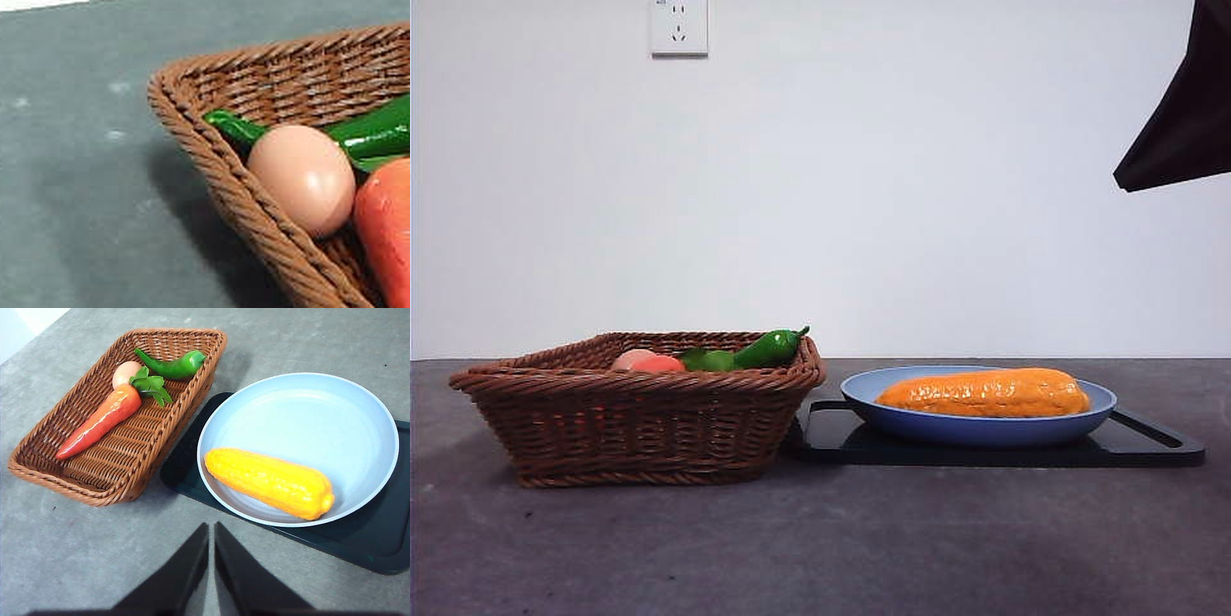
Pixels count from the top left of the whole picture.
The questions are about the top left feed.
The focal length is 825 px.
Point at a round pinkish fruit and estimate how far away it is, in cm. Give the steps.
Position in the image: (301, 177)
Opposite edges: (266, 132), (349, 216)
Size in pixels = sqrt((349 - 266)**2 + (216 - 132)**2) = 118 px
Real size ~ 5.3 cm
Distance = focal length * real size / size in pixels = 825 * 5.3 / 118 = 37.1 cm
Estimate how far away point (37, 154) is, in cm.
48.1
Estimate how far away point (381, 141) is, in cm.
39.3
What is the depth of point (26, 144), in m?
0.491
